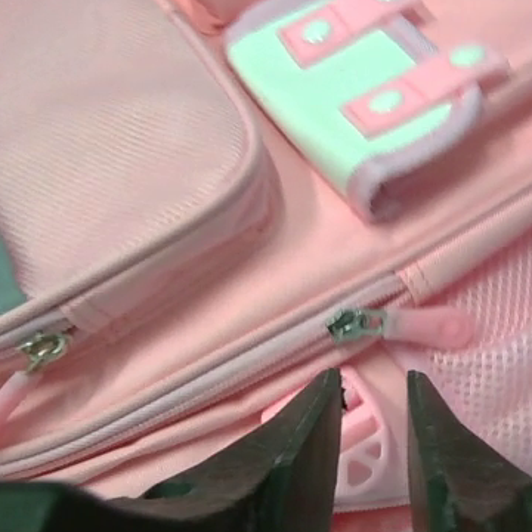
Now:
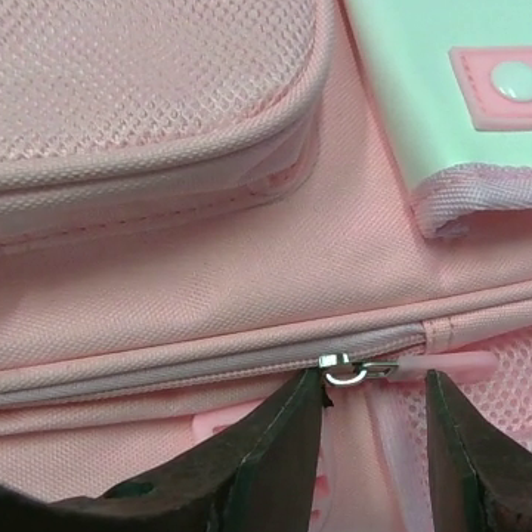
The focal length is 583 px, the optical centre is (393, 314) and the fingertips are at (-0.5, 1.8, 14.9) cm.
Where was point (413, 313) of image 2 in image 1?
[384, 267]
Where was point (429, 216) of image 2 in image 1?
[360, 203]
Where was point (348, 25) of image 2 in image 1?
[276, 128]
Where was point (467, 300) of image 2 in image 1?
[420, 245]
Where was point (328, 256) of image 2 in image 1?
[307, 258]
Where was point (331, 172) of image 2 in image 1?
[296, 210]
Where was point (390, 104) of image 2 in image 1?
[312, 154]
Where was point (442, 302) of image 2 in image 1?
[402, 252]
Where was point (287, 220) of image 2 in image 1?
[277, 248]
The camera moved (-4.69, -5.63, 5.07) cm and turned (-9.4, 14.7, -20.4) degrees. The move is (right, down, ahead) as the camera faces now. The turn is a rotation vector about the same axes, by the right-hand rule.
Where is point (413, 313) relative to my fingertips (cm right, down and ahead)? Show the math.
Same point in image 1: (384, 267)
Lens distortion: small
Without the rotation = (384, 267) rotated by (9.4, -14.7, 20.4) degrees = (267, 139)
Disparity in y = 139 - 313 = -174 px
Pixels from centre = 139 - 314 = -175 px
Depth = (focal length * move down - pixels from centre * move ahead) / disparity = (583 * (-5.63) - (-175) * 5.07) / (-174) = (-3282.29 - (-887.25)) / (-174) = -2395.04 / (-174) = 13.8 cm
Right of the camera = (x - centre x) * depth / focal length = (413 - 393) * 13.8 / 583 = 0.5 cm
Down from the camera = (y - centre y) * depth / focal length = (313 - 314) * 13.8 / 583 = 0.0 cm
Offset = (right, down, depth) - fingertips = (0.5, 0.0, 13.8) - (-0.5, 1.8, 14.9) = (1.0, -1.8, -1.1) cm
Between the fingers? no
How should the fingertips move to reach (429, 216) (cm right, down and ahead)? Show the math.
Same point in image 1: (360, 203)
Lens distortion: small
Without the rotation = (360, 203) rotated by (9.4, -14.7, 20.4) degrees = (266, 62)
Disparity in x = 266 - 429 = -163 px
Pixels from centre = 266 - 393 = -127 px
Depth = (focal length * move right - pixels from centre * move ahead) / disparity = (583 * (-4.69) - (-127) * 5.07) / (-163) = (-2734.27 - (-643.89)) / (-163) = -2090.38 / (-163) = 12.8 cm
Right of the camera = (x - centre x) * depth / focal length = (429 - 393) * 12.8 / 583 = 0.8 cm
Down from the camera = (y - centre y) * depth / focal length = (216 - 314) * 12.8 / 583 = -2.2 cm
Offset = (right, down, depth) - fingertips = (0.8, -2.2, 12.8) - (-0.5, 1.8, 14.9) = (1.3, -4.0, -2.1) cm
Between the fingers? no
